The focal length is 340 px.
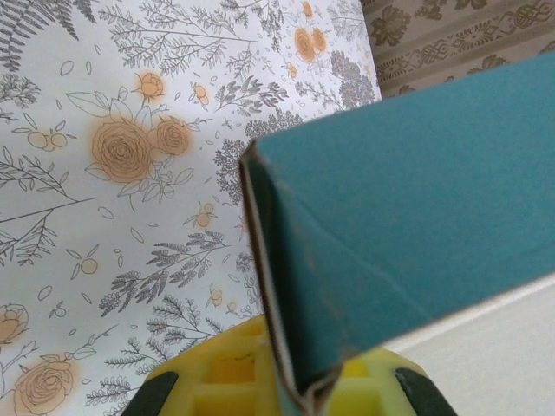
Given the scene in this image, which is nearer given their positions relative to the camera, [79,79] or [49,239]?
[49,239]

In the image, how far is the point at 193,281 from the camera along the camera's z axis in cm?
25.6

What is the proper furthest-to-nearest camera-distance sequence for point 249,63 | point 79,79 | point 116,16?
point 249,63
point 116,16
point 79,79

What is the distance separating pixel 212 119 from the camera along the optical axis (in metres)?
0.288

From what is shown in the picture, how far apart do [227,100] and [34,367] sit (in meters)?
0.237

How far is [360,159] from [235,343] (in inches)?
1.88

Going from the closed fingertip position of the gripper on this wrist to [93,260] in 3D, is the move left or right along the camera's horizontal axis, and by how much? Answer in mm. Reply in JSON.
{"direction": "left", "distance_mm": 115}

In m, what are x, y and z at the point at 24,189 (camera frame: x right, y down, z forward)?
(-0.139, -0.010, 0.181)

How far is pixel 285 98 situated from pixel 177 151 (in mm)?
162

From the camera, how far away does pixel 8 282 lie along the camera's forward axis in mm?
171

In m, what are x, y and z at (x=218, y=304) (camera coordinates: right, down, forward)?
(-0.049, 0.077, 0.271)

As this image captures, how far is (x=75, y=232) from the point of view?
19.8 centimetres

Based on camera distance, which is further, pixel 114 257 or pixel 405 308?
pixel 114 257

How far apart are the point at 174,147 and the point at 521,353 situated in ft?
0.809

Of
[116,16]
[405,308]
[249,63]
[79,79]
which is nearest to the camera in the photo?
[405,308]

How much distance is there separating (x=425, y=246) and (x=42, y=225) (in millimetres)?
204

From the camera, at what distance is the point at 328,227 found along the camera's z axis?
0.053 metres

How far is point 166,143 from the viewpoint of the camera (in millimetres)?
251

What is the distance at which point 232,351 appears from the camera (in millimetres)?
72

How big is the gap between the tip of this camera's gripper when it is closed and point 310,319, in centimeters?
4.7

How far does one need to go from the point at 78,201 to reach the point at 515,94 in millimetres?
216

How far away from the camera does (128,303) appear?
0.217m

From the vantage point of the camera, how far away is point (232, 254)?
0.288 meters

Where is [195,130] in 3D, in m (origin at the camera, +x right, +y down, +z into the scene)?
(-0.069, -0.063, 0.273)

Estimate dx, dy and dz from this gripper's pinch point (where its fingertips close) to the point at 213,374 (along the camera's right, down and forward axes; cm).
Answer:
(-1.5, -0.1, -2.6)

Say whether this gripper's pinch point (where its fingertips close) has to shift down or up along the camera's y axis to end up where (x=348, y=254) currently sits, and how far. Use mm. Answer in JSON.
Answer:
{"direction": "up", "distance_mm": 27}
